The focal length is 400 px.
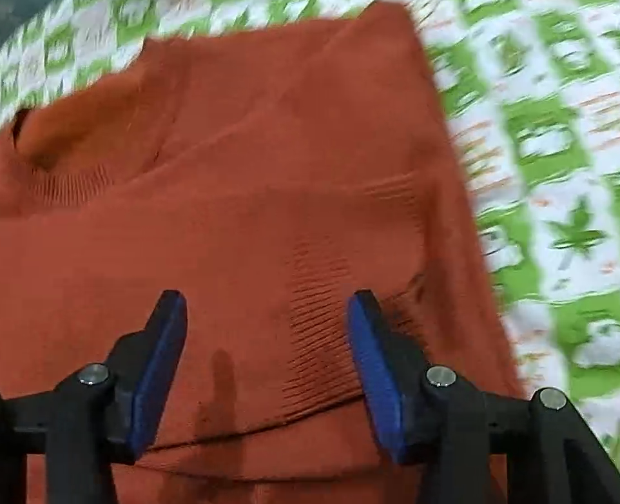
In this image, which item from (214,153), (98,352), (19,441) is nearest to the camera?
(19,441)

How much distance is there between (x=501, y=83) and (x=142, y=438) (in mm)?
196

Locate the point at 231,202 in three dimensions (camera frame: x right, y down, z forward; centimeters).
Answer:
(-3.8, -2.4, 19.1)

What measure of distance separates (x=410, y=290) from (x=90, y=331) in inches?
6.45

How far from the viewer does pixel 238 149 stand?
20.1 centimetres

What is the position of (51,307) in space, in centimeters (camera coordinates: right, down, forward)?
(-15.6, 3.9, 20.5)

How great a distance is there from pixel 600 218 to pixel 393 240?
9.2cm

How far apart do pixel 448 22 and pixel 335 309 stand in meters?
0.16

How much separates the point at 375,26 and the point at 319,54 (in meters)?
0.03

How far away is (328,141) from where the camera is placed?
7.06 inches

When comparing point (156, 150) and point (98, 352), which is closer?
point (98, 352)

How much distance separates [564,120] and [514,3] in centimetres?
7.9

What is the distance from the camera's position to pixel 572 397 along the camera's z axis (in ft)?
0.38

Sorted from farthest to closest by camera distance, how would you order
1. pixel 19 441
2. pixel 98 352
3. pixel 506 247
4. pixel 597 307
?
pixel 98 352 > pixel 506 247 > pixel 597 307 > pixel 19 441

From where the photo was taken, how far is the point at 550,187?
0.479 feet

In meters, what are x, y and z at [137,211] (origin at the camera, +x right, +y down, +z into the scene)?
(-0.098, -0.022, 0.212)

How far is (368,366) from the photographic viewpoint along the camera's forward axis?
101mm

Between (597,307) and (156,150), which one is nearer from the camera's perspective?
(597,307)

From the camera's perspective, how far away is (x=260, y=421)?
14.2 centimetres

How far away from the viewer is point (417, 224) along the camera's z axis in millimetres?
154

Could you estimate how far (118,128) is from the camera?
0.742 feet

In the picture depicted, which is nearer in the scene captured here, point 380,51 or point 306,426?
point 306,426

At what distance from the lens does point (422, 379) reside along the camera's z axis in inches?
3.26
